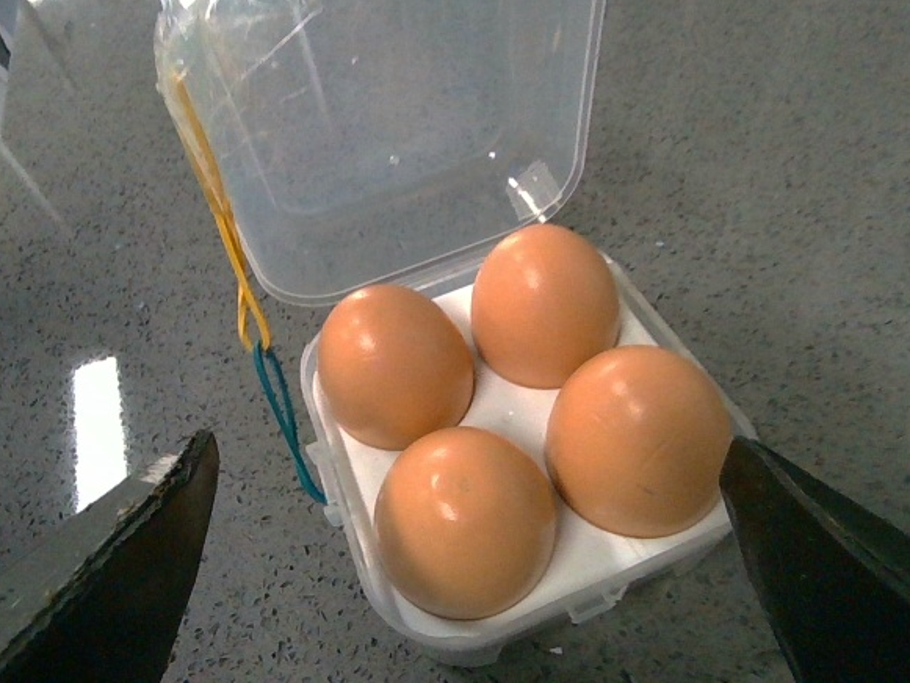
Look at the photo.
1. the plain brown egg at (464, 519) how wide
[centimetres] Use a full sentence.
The true width of the plain brown egg at (464, 519) is 4 centimetres.
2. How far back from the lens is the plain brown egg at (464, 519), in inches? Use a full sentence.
The plain brown egg at (464, 519) is at a depth of 5 inches.
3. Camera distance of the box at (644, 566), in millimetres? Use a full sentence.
The z-distance from the camera to the box at (644, 566) is 141 millimetres.
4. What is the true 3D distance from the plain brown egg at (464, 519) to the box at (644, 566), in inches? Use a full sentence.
The estimated distance from the box at (644, 566) to the plain brown egg at (464, 519) is 2 inches.
